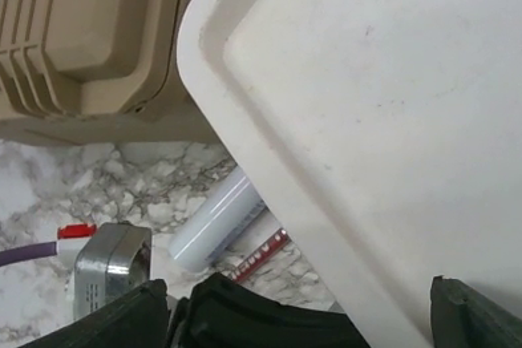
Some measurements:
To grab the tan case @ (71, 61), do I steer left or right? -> left
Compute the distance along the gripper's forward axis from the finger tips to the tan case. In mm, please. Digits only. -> 202
